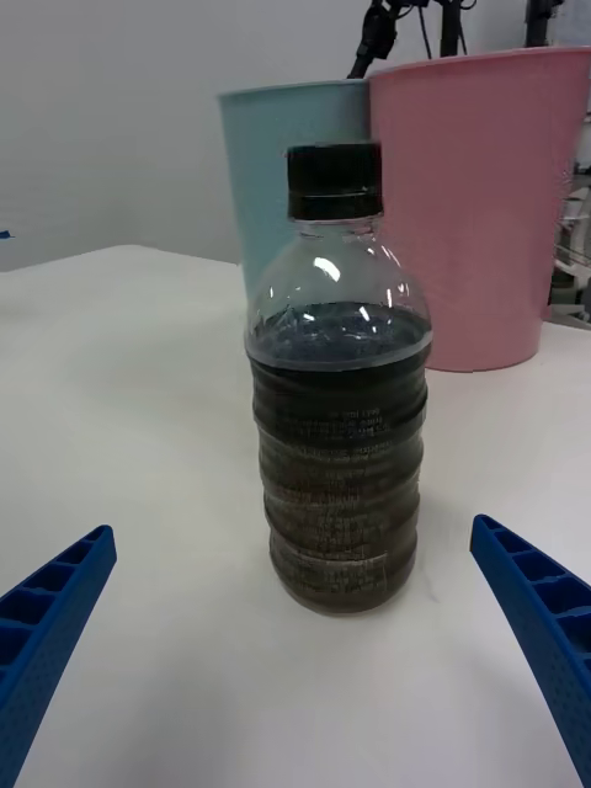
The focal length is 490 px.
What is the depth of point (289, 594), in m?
0.22
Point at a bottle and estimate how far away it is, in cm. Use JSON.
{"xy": [336, 394], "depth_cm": 15.8}
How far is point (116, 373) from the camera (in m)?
0.45
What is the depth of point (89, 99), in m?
1.35
